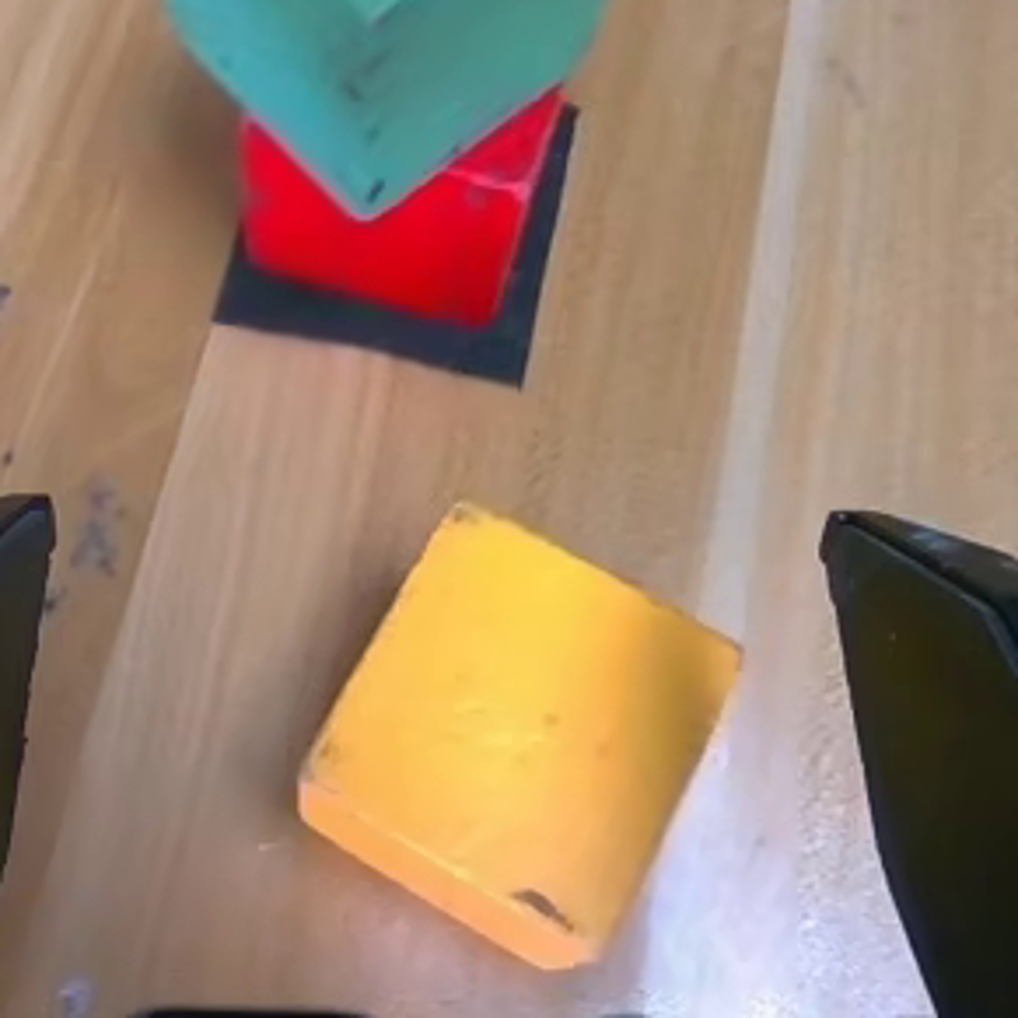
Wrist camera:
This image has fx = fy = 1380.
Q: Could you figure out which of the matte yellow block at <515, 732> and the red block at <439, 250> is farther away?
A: the red block
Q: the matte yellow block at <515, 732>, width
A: 3.8 centimeters
